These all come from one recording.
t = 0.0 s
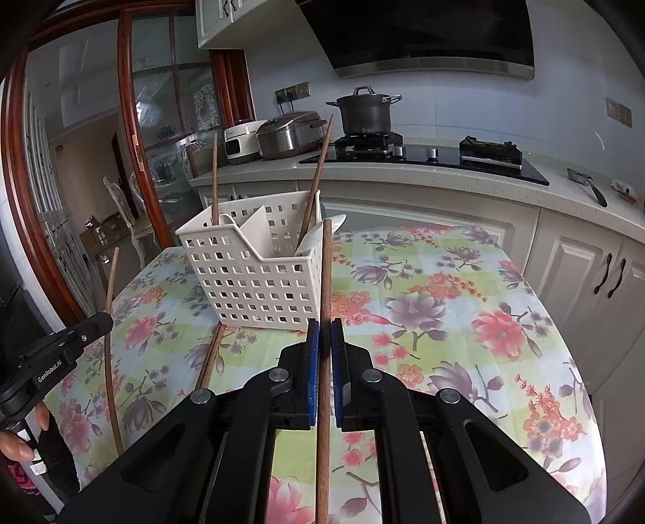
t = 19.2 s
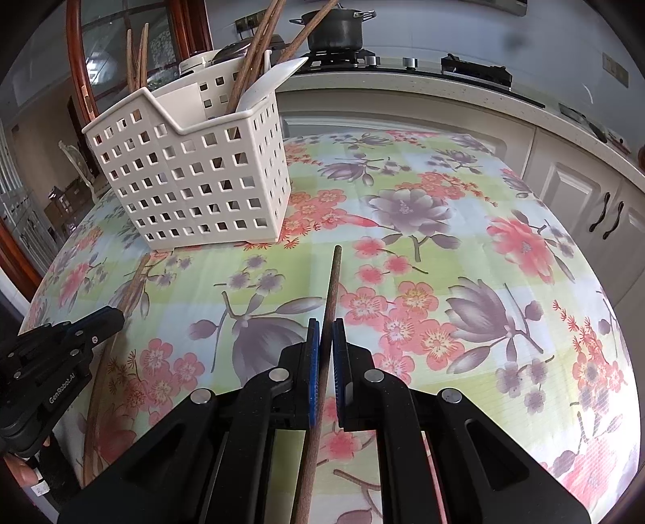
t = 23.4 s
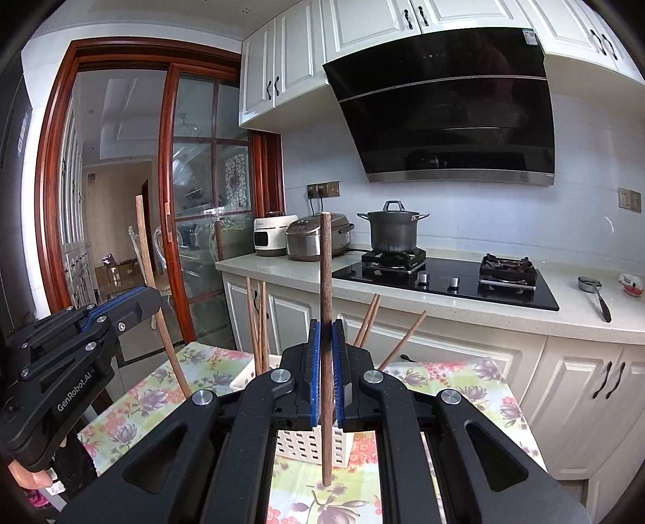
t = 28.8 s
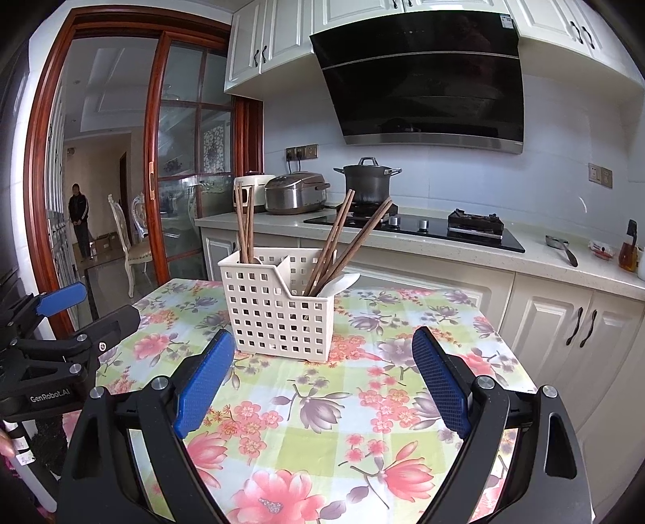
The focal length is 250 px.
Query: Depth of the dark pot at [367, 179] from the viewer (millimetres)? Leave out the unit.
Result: 940
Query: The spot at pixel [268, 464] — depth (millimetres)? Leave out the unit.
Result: 184
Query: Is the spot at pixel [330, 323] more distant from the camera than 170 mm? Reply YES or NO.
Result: YES.
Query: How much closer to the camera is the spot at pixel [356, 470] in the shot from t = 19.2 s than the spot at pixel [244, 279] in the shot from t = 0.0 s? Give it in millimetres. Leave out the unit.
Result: 170
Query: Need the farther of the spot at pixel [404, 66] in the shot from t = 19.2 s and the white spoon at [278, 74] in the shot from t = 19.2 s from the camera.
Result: spot at pixel [404, 66] in the shot from t = 19.2 s
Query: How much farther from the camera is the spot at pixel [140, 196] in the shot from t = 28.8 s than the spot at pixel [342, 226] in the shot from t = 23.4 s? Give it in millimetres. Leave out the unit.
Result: 1434
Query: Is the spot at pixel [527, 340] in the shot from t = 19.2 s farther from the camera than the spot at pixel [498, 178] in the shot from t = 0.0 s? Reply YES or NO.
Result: NO.
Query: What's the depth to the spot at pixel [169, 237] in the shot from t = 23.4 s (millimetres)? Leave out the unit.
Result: 1200
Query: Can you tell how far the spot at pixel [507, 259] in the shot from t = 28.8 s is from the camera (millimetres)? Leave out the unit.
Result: 527
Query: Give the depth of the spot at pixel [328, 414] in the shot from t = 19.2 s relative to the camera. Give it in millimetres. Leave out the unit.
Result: 112
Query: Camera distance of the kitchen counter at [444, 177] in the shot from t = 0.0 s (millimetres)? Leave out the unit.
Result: 515
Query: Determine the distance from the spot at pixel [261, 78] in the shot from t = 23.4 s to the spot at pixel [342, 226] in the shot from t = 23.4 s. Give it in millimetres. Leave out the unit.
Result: 1029
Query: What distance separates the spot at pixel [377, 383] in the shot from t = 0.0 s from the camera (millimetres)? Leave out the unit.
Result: 74
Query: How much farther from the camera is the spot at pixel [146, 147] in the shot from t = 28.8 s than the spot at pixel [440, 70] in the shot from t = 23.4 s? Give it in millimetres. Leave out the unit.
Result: 401
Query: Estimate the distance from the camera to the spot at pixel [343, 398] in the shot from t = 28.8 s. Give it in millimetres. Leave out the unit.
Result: 275
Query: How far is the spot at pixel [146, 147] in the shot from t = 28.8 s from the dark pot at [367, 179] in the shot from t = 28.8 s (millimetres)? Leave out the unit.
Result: 1232
